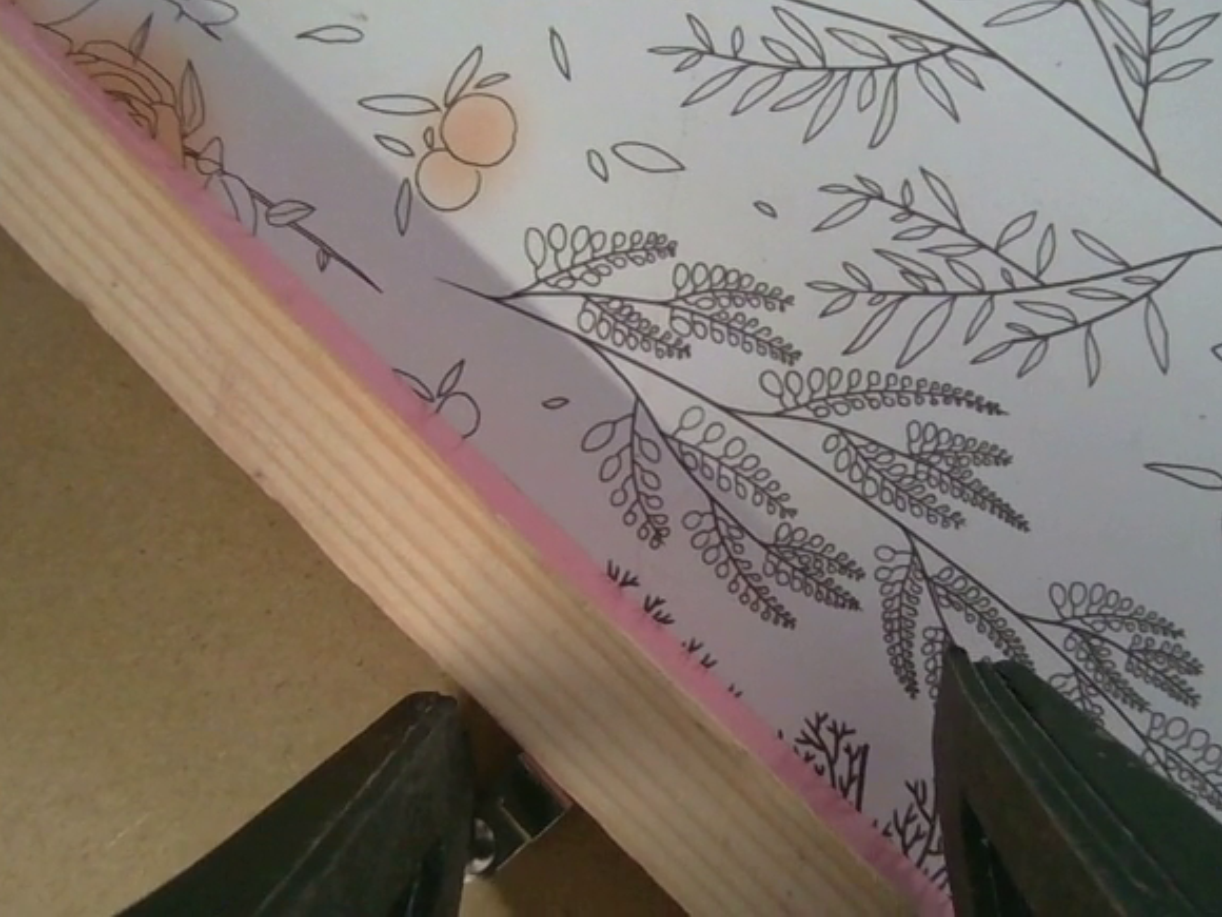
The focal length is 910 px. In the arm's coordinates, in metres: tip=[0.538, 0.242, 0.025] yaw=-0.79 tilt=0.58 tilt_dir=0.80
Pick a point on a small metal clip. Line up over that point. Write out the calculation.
Small metal clip: at (523, 806)
Spot straight below the gripper: (698, 740)
Gap right in the picture: about -0.020 m
Gap up in the picture: about -0.009 m
Picture right, in the arm's axes = (cos(yaw), sin(yaw)) = (cos(-0.79), sin(-0.79)) = (0.704, -0.710)
Picture up, in the arm's axes = (-sin(yaw), cos(yaw)) = (0.710, 0.704)
Move = gap right * picture right + gap up * picture up = -0.020 * (0.704, -0.710) + (-0.009) * (0.710, 0.704) = (-0.020, 0.008) m
Target = tip + move = (0.538, 0.242) + (-0.020, 0.008) = (0.518, 0.250) m
Distance to move = sqrt((-0.020)^2 + 0.008^2) = 0.022 m
Lined up before moving (within 0.02 m)? 0.022 >= 0.02, so no
